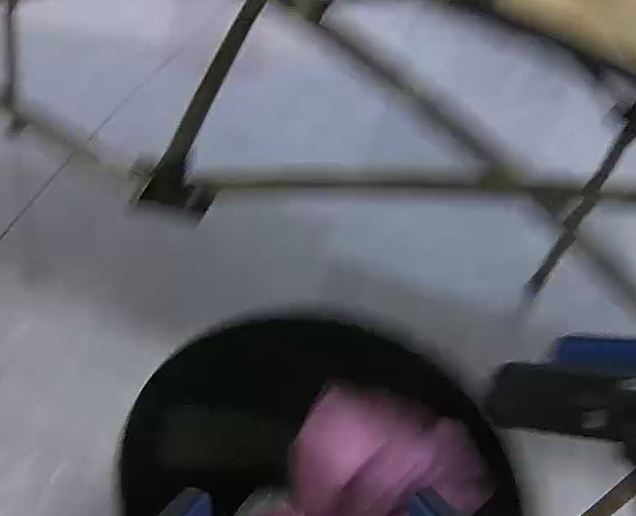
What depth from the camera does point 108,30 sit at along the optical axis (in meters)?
1.179

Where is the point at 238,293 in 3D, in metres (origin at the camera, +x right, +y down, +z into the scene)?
(-0.094, 0.042, 0.735)

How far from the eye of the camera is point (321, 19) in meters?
0.269

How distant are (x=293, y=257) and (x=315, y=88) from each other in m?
0.466

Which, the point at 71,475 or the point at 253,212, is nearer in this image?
the point at 71,475

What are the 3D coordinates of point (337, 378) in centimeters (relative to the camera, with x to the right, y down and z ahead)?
(1.3, 7.7, 39.6)

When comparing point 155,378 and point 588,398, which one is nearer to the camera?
point 588,398

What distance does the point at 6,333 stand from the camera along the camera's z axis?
61.9 cm

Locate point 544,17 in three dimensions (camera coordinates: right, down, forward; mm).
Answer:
(72, -80, 182)

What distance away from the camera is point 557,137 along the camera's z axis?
1263 millimetres

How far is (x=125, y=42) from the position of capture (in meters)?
1.153

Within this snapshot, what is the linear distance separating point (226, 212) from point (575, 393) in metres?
0.726

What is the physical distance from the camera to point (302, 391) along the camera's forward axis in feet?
1.338

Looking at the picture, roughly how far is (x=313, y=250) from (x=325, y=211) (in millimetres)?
87

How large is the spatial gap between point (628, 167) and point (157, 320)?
1.084 m

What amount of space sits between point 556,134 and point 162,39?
0.842 m

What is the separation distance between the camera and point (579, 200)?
32.8cm

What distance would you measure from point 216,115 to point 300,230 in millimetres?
294

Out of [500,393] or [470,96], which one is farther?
[470,96]

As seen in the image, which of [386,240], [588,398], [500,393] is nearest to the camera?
[588,398]

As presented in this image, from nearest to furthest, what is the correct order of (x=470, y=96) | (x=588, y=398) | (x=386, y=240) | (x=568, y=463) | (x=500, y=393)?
(x=588, y=398)
(x=500, y=393)
(x=568, y=463)
(x=386, y=240)
(x=470, y=96)

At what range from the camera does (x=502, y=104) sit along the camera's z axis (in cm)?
130.4

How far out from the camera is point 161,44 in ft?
3.832
